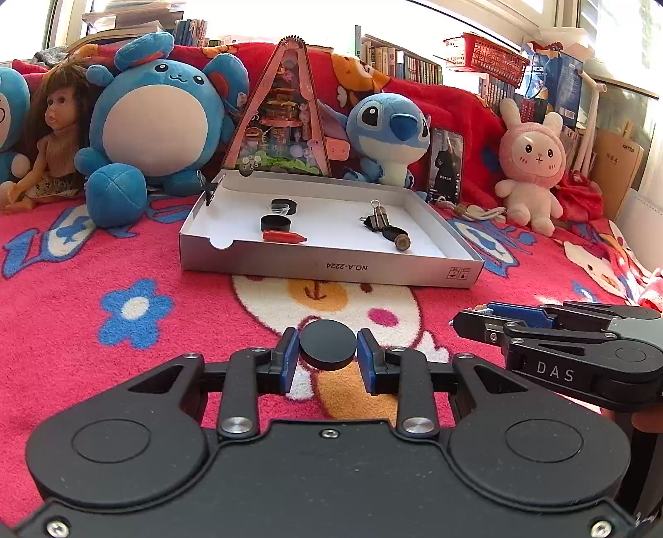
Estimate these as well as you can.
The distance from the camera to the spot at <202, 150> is 39.1 centimeters.
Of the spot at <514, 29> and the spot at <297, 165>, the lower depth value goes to the spot at <297, 165>.
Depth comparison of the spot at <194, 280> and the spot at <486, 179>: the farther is the spot at <486, 179>.
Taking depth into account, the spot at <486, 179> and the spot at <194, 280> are 64.6 centimeters apart.
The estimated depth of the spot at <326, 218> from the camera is 40.9 centimeters.
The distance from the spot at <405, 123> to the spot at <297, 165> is 18.2 centimeters.
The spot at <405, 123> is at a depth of 44.0 centimeters.
